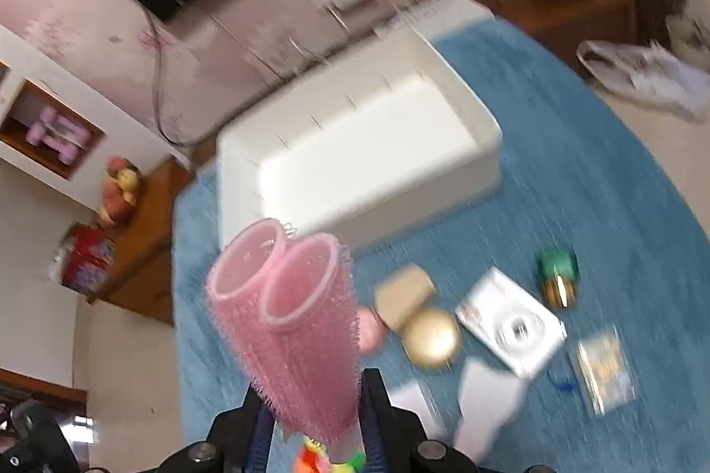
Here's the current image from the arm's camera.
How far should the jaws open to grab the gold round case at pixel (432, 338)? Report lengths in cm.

Maybe 5.3 cm.

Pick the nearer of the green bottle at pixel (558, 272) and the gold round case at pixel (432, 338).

The closer one is the green bottle.

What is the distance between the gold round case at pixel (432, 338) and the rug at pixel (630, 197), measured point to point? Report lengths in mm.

I get 251 mm.

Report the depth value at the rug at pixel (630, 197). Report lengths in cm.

Close to 26.0 cm.

